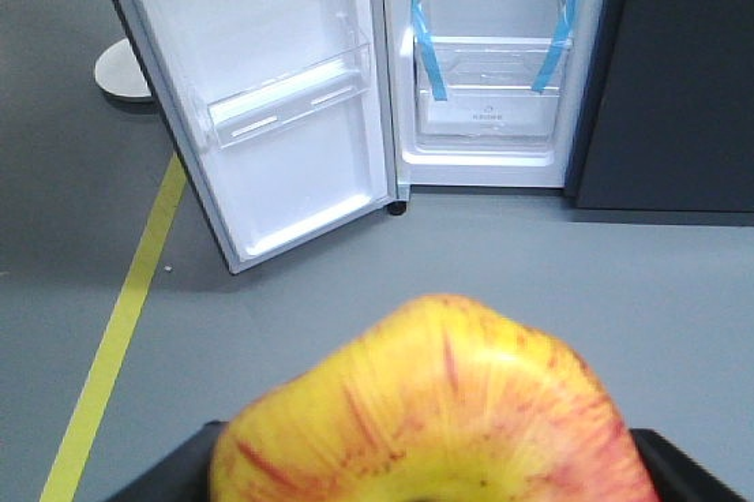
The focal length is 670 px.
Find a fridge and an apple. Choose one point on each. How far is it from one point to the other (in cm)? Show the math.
Fridge: pixel (310, 109), depth: about 109.1 cm
Apple: pixel (441, 491), depth: about 9.6 cm
Offset in the image plane: about 40.0 cm
Depth offset = 109.1 - 9.6 = 99.5 cm
Distance = sqrt(offset in the image plane^2 + depth offset^2) = sqrt(40.0^2 + 99.5^2) = 107.2 cm
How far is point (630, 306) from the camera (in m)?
1.330
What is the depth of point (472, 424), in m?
0.094
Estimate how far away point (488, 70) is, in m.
1.293
